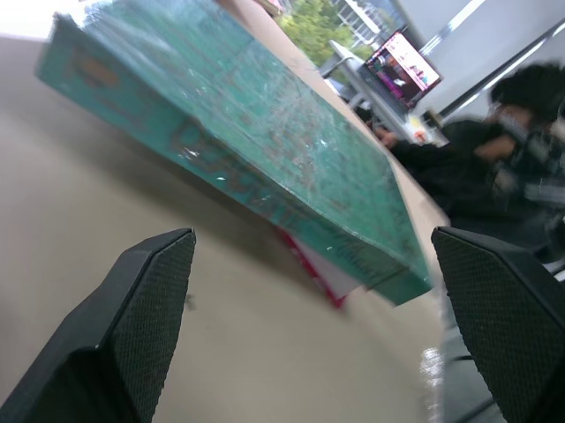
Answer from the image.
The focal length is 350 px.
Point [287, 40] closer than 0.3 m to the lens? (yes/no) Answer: no
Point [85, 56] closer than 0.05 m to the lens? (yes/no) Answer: no
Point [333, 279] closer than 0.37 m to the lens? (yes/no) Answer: yes
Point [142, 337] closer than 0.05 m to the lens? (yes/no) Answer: no
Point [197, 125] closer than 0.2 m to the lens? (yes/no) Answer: yes
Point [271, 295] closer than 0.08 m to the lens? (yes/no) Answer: no
